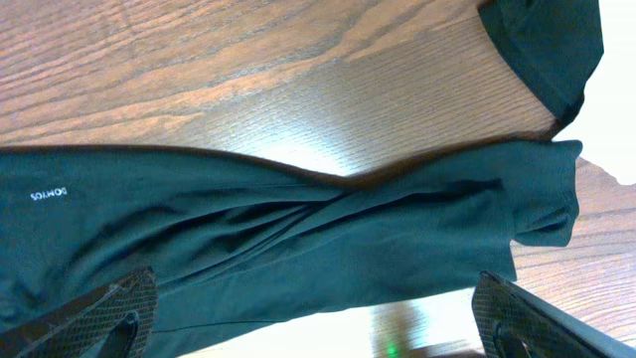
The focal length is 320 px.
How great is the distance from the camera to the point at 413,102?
292mm

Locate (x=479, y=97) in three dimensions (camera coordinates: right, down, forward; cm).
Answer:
(14.8, -7.1, 28.8)

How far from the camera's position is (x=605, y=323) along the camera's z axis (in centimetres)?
37.0

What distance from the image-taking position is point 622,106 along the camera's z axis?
278 mm

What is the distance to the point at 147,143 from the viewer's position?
0.316 m

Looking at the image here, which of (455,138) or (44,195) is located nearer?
(455,138)

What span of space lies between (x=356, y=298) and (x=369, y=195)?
0.434ft

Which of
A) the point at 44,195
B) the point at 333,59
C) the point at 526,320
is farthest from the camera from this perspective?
the point at 44,195

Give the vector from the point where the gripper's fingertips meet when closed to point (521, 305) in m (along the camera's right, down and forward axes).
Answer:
(0.048, -0.005, -0.020)

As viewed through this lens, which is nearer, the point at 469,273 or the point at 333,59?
the point at 333,59

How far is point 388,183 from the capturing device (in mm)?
310

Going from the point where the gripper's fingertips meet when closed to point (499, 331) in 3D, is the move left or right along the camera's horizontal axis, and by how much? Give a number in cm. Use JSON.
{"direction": "right", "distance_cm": 4.8}

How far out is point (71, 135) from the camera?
0.317 meters

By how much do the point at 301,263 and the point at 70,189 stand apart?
0.255 m

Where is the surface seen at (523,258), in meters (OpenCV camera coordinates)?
(0.224, 0.087, 0.344)

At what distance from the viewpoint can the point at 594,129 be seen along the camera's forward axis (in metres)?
0.285

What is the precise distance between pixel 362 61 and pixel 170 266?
0.927 feet

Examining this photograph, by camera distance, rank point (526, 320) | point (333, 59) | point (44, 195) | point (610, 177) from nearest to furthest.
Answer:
point (526, 320), point (333, 59), point (610, 177), point (44, 195)

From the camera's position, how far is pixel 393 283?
0.357 m

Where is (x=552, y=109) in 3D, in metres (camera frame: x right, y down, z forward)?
(0.212, -0.060, 0.286)

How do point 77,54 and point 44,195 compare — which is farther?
point 44,195

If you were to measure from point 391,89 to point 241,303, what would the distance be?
0.288m

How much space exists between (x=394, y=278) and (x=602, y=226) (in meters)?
0.219

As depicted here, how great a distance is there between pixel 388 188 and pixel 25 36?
35.6 centimetres

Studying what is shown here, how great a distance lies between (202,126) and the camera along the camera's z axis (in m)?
0.308

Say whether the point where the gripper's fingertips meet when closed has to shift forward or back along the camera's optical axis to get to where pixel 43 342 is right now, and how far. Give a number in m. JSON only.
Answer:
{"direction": "back", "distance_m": 0.038}

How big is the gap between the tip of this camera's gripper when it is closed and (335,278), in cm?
27.4
